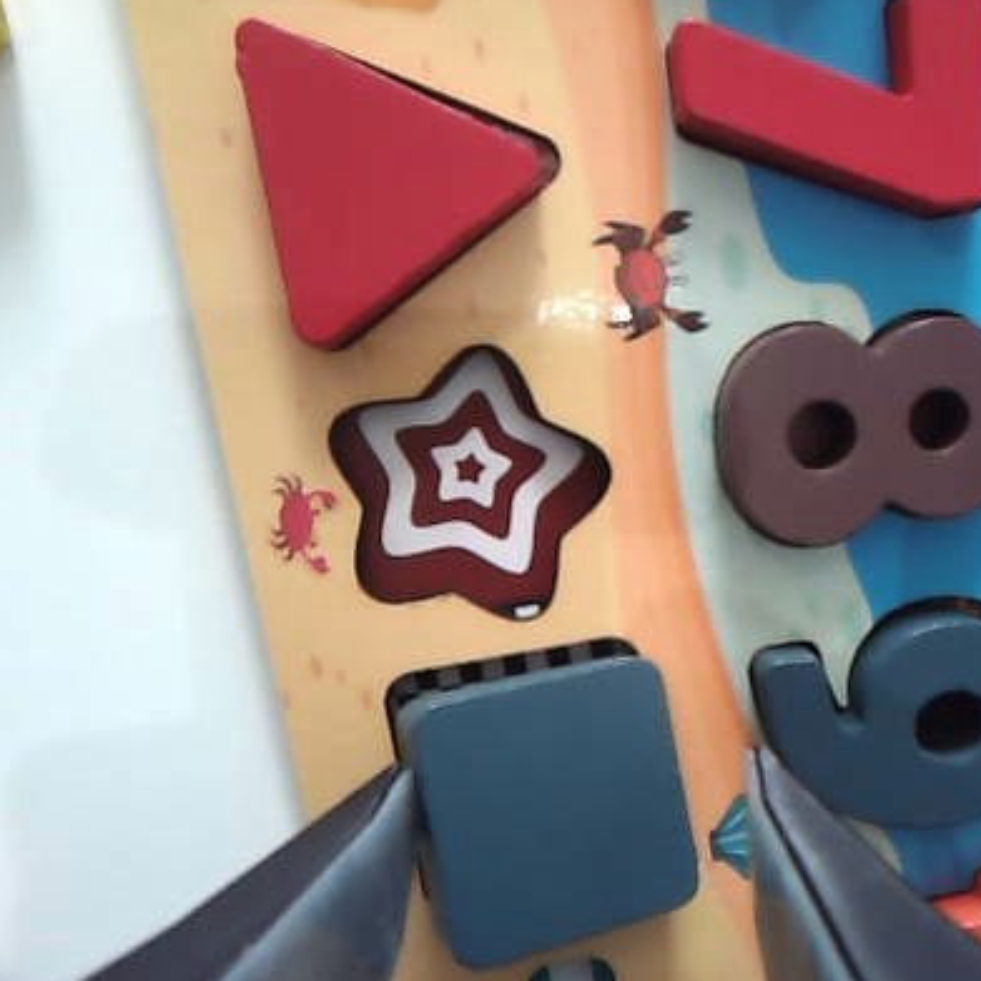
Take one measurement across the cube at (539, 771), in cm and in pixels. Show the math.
Physical size ≈ 3.6 cm
Endpoints: (516, 654), (574, 942)
Apparent size = √((574 - 516)² + (942 - 654)²) = 294 px
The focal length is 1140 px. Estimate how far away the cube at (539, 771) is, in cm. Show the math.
Distance from the camera = focal length × physical size / apparent size = 1140 × 3.6 / 294 = 14.0 cm
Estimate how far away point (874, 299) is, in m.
0.144
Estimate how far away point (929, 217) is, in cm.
14.2
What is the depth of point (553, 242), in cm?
13.8
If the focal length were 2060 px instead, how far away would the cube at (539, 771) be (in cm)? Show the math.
Distance from the camera = focal length × physical size / apparent size = 2060 × 3.6 / 294 = 25.2 cm
